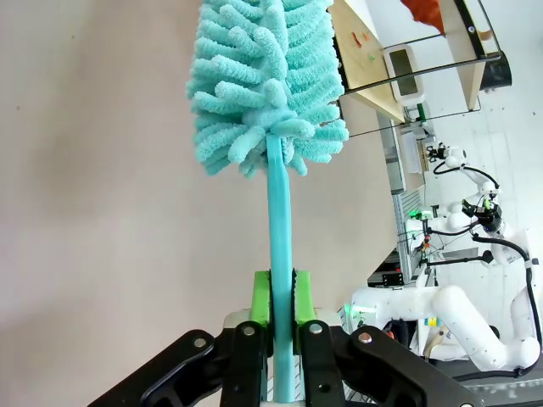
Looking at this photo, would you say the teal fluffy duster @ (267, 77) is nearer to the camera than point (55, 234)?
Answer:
yes
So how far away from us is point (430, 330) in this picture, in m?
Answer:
Roughly 2.162 metres from the viewpoint.
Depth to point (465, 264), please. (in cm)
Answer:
It's about 338.1 centimetres away.
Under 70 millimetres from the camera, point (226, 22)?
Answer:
no
